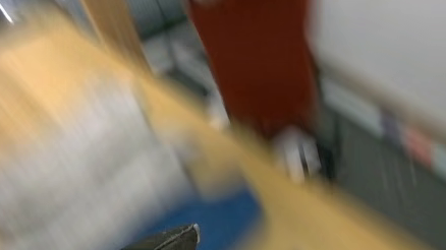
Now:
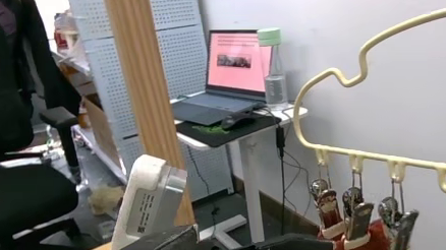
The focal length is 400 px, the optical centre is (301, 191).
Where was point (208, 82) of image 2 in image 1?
out of view
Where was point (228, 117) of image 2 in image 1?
out of view
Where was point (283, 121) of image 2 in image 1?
out of view
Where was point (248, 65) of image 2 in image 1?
out of view
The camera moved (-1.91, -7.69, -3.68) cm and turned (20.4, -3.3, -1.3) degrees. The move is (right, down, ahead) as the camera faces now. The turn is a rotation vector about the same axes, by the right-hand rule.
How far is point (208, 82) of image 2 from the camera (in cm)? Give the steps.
Same point in image 1: out of view, so can't triangulate
Estimated depth ≈ 149.7 cm
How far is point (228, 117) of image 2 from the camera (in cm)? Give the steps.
Same point in image 1: out of view, so can't triangulate
Estimated depth ≈ 116.9 cm
